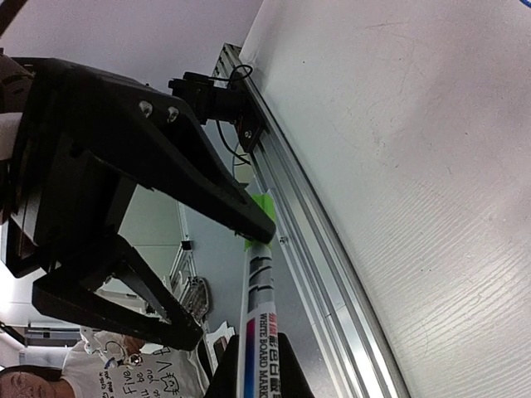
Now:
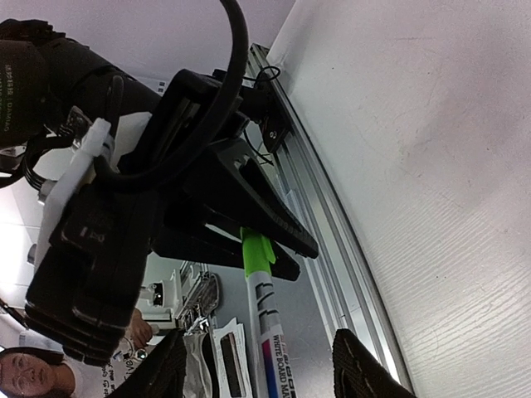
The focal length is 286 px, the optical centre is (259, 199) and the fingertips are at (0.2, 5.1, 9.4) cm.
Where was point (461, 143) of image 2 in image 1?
[438, 128]
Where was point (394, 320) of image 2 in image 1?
[381, 316]
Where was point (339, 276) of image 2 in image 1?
[323, 275]
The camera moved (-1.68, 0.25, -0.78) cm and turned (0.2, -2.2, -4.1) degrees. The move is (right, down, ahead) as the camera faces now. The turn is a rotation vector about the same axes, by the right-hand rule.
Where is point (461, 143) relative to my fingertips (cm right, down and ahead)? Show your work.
Same point in image 1: (438, 128)
Lens distortion: too large to triangulate
Estimated depth ~ 21.3 cm
Right of the camera ~ 18.5 cm
Down from the camera ~ -5.2 cm
Offset = (right, down, depth) - fingertips = (18.5, -5.2, 21.3) - (0.2, 5.1, 9.4) = (18.3, -10.3, 11.9) cm
Would the fingertips close on that exact spot? no
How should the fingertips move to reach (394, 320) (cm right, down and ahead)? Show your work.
Same point in image 1: (381, 316)
Lens distortion: too large to triangulate
Estimated depth ~ 25.9 cm
Right of the camera ~ 14.2 cm
Down from the camera ~ 12.6 cm
Offset = (right, down, depth) - fingertips = (14.2, 12.6, 25.9) - (0.2, 5.1, 9.4) = (14.0, 7.5, 16.5) cm
Would the fingertips close on that exact spot? no
